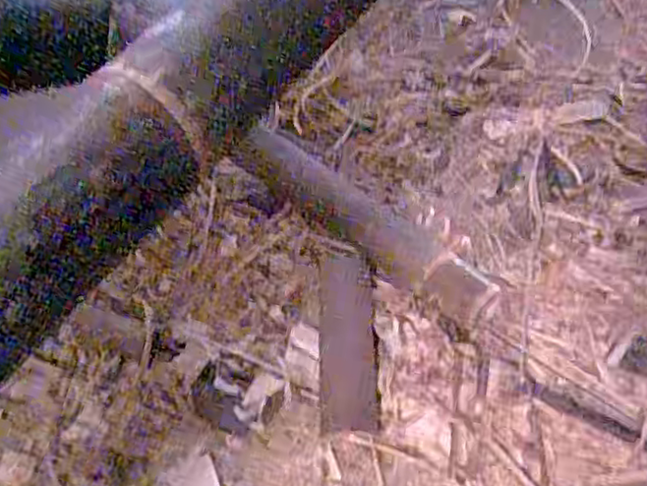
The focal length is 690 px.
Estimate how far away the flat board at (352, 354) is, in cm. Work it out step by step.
Edges: (345, 255), (350, 430)
Real span ≈ 17.1 cm
Span in pixels = sqrt((350 - 345)^2 + (430 - 255)^2) = 175 px
Distance = focal length * real span / span in pixels = 690 * 17.1 / 175 = 67.4 cm
